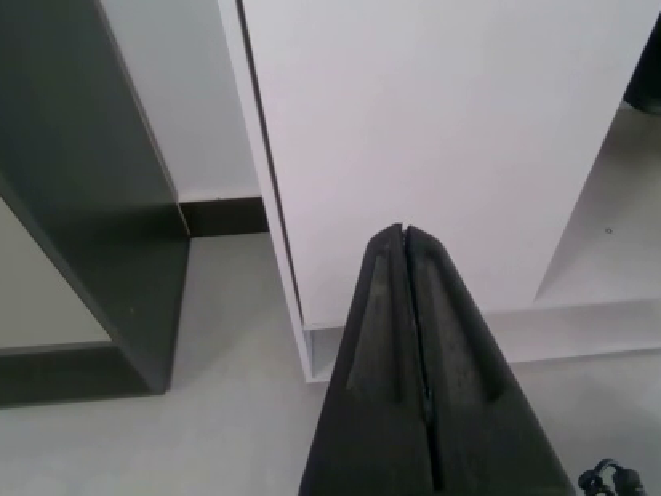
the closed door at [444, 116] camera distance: 35.1 cm.
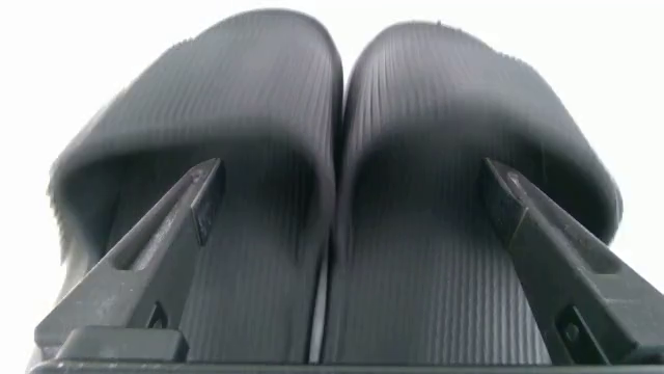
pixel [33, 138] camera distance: 23.8 cm.
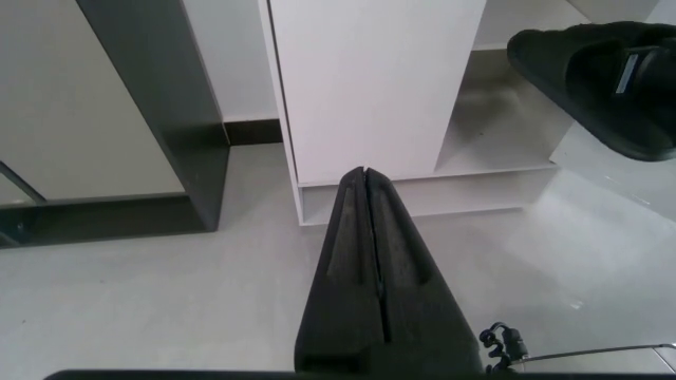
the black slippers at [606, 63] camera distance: 32.7 cm.
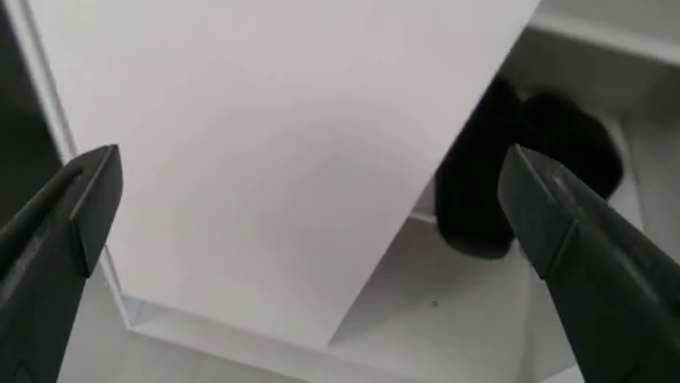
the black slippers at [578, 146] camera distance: 50.4 cm.
